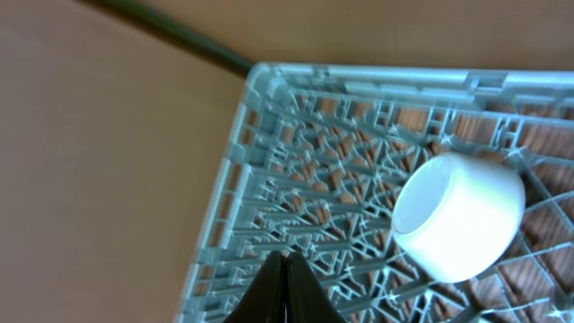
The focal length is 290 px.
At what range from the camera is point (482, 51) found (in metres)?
0.256

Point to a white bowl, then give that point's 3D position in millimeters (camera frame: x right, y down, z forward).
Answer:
(457,215), at (131, 42, 218)

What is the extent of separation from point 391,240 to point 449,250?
0.140 meters

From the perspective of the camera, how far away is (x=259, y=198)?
1.750 ft

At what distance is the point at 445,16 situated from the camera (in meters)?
0.231

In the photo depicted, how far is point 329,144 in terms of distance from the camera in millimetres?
442

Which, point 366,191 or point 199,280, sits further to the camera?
point 199,280

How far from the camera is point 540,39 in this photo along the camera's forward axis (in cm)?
21.8

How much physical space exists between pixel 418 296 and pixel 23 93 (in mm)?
525

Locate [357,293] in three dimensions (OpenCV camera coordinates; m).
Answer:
(0.096, 0.175, 0.379)

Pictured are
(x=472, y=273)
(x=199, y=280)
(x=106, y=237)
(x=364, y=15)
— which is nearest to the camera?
(x=472, y=273)

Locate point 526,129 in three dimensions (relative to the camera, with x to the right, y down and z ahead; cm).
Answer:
(24.6, -3.1, 29.3)

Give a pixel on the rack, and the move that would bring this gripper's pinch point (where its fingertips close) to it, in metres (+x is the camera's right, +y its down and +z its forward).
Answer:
[296, 179], offset (0.020, -0.002, 0.394)

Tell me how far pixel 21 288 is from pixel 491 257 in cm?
55.8

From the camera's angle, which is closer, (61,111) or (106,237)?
(61,111)

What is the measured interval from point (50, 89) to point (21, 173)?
0.376ft

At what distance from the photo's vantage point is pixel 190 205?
0.546 metres

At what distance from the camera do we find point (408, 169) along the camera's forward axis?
0.369 meters

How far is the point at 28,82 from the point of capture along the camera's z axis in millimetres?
350
